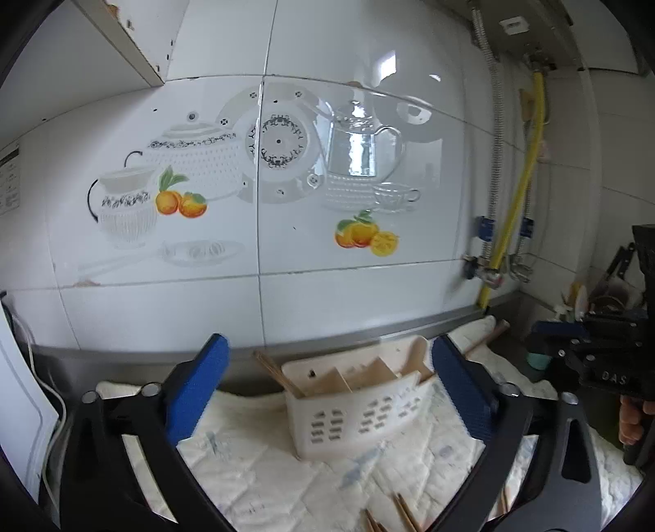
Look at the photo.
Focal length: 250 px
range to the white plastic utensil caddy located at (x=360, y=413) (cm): 24.9
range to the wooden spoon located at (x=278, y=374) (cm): 18.6
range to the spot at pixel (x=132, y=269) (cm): 24.6
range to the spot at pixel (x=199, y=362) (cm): 8.3
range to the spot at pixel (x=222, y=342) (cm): 10.2
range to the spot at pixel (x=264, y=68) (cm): 22.6
